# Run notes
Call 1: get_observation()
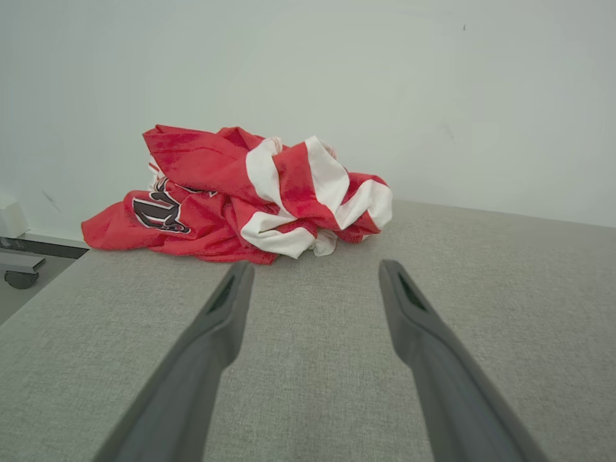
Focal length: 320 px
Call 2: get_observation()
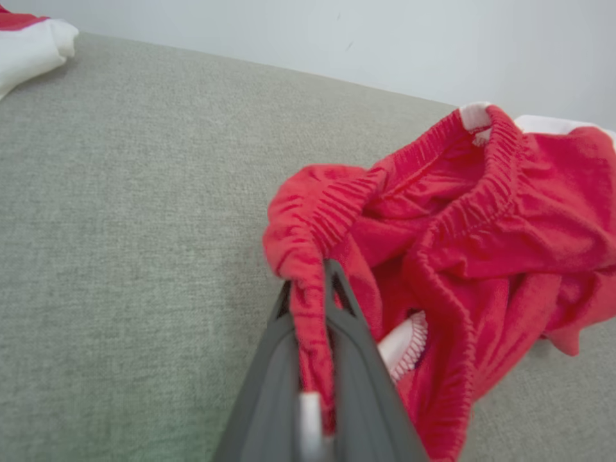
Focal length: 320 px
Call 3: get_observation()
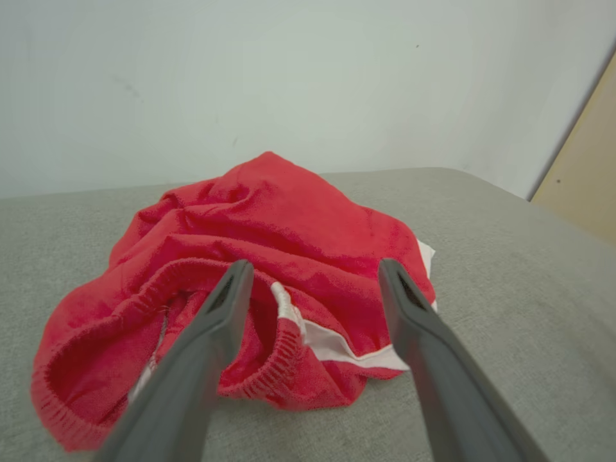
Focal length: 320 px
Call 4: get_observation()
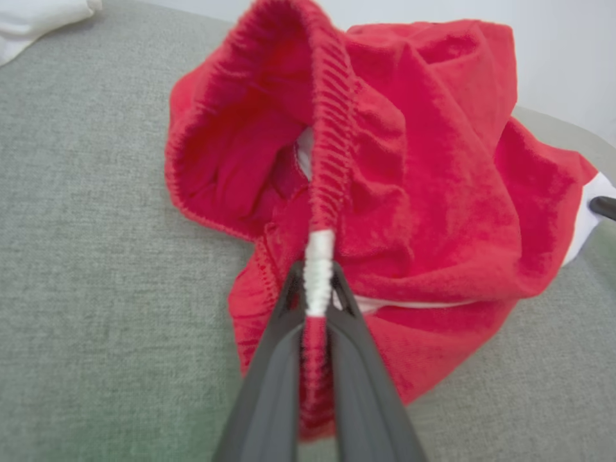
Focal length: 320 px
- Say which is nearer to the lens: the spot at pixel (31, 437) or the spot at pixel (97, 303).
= spot at pixel (31, 437)
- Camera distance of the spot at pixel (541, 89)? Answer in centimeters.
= 65.4
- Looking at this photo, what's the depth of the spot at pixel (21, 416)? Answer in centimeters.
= 7.7
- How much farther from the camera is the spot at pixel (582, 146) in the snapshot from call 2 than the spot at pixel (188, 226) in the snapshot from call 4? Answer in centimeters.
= 2.0
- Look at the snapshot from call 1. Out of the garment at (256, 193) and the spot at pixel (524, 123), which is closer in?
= garment at (256, 193)
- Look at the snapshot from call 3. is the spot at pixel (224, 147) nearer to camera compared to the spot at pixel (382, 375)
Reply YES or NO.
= NO
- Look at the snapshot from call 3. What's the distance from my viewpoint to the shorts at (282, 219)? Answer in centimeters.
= 20.0
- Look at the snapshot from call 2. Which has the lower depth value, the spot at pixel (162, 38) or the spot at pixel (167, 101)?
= spot at pixel (167, 101)
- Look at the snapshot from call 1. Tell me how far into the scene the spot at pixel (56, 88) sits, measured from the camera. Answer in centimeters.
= 57.9
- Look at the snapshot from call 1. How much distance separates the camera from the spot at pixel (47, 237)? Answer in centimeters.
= 77.9
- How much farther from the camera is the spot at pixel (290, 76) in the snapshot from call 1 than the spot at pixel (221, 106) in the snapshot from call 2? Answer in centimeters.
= 33.5
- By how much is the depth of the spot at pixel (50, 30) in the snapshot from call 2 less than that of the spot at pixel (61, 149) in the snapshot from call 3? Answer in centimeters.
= 24.8
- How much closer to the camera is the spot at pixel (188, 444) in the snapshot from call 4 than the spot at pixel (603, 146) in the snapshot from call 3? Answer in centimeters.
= 86.9
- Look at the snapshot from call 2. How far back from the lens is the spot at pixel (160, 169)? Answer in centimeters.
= 14.9
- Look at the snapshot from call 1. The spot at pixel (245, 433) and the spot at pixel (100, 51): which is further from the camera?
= spot at pixel (100, 51)
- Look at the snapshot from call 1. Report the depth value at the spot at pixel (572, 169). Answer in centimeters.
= 57.5
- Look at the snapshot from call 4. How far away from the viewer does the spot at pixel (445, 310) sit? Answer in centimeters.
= 11.9
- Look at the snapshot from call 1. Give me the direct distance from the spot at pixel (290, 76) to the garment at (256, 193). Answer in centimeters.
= 36.3
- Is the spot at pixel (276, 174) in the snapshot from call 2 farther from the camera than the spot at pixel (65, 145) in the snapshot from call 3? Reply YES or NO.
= NO
